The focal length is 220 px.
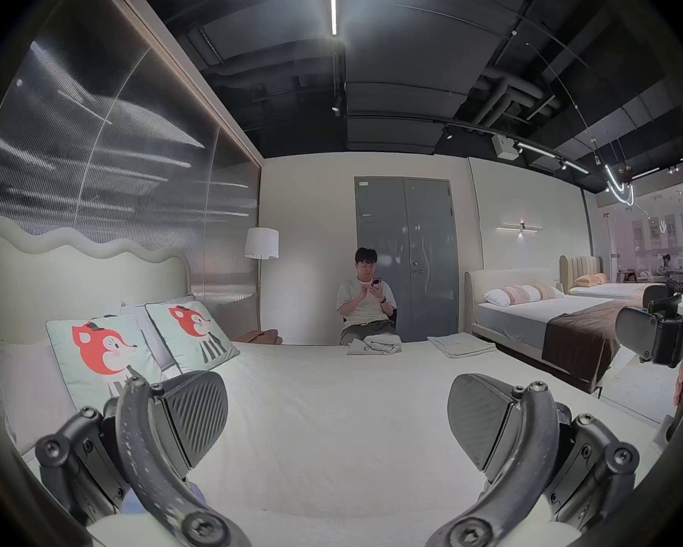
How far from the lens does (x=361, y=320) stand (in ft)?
5.631

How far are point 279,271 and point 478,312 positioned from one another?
273.9 cm

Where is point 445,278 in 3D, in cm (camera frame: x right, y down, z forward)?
(145.3, 7.1, 284.3)

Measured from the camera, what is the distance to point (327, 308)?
285.1 cm

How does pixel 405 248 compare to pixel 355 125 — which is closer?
pixel 355 125

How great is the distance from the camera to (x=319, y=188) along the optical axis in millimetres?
2904

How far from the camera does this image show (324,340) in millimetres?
2836

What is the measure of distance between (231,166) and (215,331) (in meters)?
1.969

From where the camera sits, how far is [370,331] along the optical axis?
155.6 centimetres

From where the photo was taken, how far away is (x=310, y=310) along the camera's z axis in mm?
2850

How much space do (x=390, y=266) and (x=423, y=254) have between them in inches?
19.65

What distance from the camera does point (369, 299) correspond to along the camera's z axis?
1788mm

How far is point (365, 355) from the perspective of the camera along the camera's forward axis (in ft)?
3.561

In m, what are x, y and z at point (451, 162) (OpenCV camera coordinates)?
(1.724, -1.731, 2.866)

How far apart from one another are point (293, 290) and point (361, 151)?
223.4 centimetres

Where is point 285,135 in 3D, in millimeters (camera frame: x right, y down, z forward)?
(-877, -2182, 2947)

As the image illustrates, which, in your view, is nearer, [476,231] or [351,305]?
[351,305]

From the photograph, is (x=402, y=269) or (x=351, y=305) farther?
(x=402, y=269)

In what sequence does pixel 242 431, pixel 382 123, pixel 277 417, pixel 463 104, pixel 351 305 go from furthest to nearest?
1. pixel 463 104
2. pixel 382 123
3. pixel 351 305
4. pixel 277 417
5. pixel 242 431

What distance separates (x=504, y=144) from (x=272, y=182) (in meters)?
3.951

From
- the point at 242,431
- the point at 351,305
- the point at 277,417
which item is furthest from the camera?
the point at 351,305

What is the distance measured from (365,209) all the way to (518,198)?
107.81 inches

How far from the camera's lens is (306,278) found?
2.864 m
